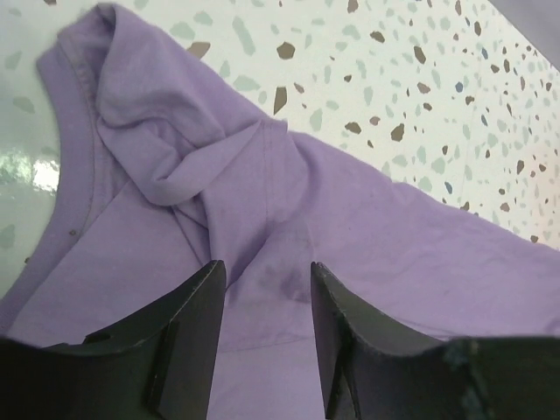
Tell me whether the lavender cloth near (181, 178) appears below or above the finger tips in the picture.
above
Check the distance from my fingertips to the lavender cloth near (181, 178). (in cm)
9.2 centimeters
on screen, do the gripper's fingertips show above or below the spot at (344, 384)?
above
